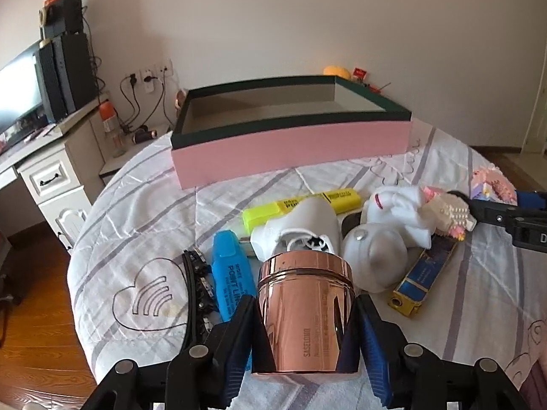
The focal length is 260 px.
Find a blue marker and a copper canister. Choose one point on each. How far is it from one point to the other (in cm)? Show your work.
Blue marker: pixel (230, 277), depth ≈ 15.6 cm
Copper canister: pixel (307, 315), depth ≈ 9.3 cm
Difference in the image plane ≈ 4.7 cm
Depth difference = 15.6 - 9.3 = 6.3 cm
Distance = √(difference in the image plane² + depth difference²) = √(4.7² + 6.3²) = 7.9 cm
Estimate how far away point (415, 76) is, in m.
1.354
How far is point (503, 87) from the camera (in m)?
1.554
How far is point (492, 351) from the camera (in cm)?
12.1
